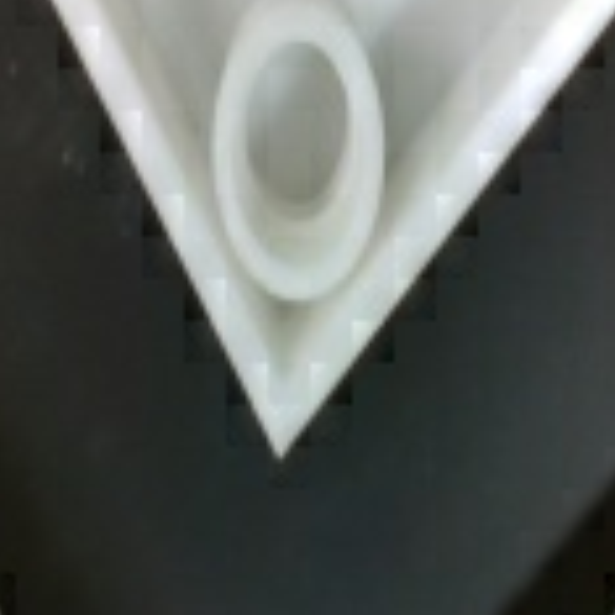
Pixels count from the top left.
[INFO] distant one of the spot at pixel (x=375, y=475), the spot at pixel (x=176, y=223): the spot at pixel (x=375, y=475)
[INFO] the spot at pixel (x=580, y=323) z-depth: 0.193 meters
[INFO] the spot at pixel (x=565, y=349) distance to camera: 0.194 meters
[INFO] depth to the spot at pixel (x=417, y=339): 0.192 meters
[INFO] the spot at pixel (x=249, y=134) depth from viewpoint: 0.178 meters
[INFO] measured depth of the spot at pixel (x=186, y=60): 0.177 meters
